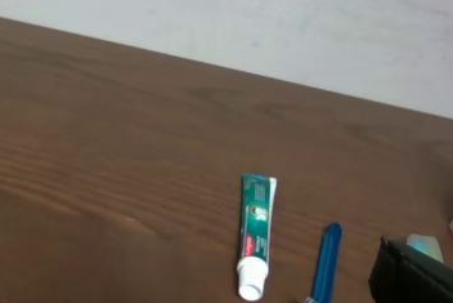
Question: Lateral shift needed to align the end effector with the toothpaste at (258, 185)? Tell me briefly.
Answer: Something like 8 cm right.

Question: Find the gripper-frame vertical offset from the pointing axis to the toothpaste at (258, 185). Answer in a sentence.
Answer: Move the gripper 15 cm down.

